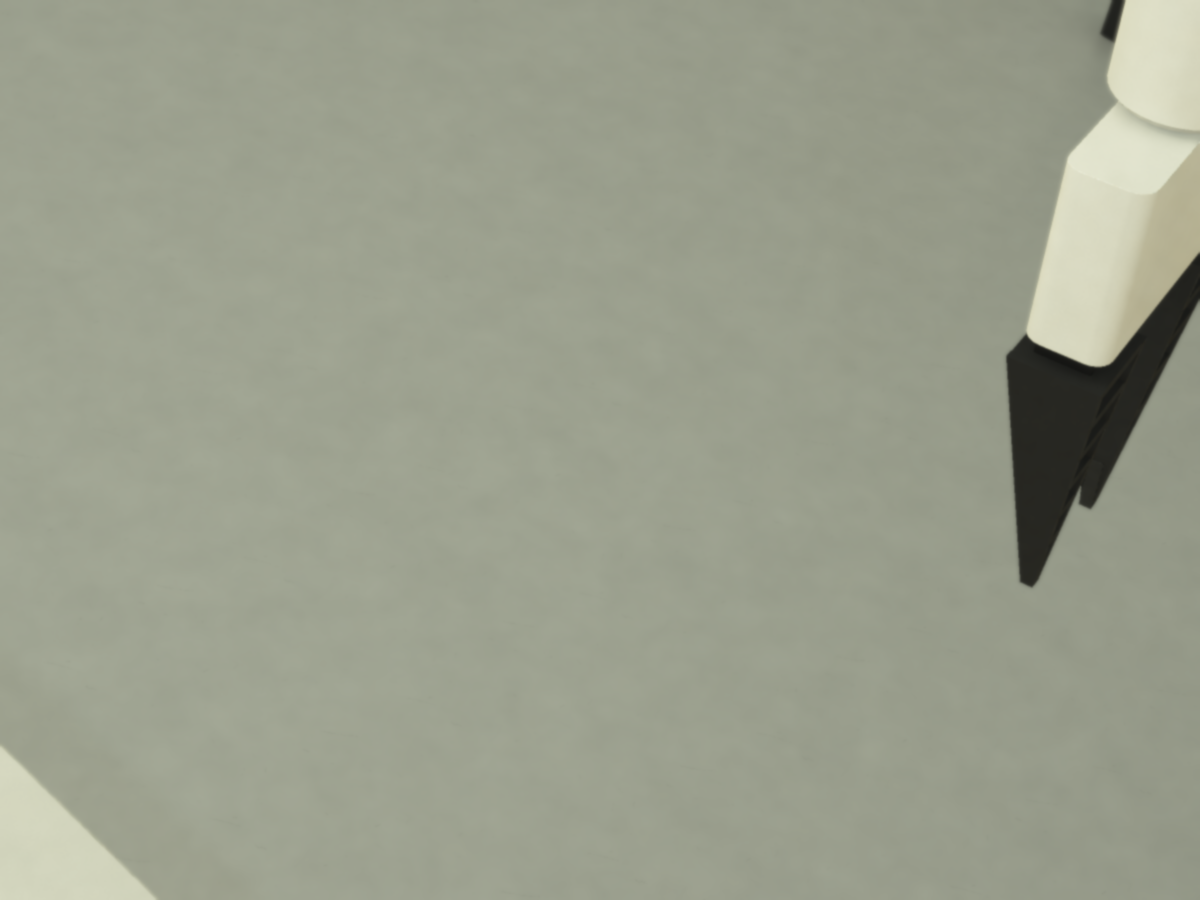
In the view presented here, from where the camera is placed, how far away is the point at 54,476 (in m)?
2.44

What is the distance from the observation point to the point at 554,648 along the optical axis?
7.786ft

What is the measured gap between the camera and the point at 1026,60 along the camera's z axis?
11.382ft

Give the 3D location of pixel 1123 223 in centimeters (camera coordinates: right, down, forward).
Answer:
(14.0, -6.0, 63.3)

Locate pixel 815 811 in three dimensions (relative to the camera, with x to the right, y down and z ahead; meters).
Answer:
(0.206, 0.345, 2.265)

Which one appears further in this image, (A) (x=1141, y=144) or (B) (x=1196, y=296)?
(B) (x=1196, y=296)

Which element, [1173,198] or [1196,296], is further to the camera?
[1196,296]

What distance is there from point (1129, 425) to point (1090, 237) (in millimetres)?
135

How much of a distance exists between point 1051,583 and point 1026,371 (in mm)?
1948

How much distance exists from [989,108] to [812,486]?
3.059 ft

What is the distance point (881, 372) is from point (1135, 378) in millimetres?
2080

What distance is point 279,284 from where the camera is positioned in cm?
275.2

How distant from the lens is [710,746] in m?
2.31

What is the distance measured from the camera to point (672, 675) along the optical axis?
2.37 metres

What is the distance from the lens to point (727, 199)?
10.009 feet

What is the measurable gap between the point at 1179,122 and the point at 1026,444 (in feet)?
0.36

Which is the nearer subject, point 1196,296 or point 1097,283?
point 1097,283

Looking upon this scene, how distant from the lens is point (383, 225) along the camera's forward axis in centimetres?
287.7

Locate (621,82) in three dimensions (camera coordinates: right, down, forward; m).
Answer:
(0.029, -0.500, 3.227)

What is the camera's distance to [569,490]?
2561mm

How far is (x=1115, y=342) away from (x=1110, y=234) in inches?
1.47
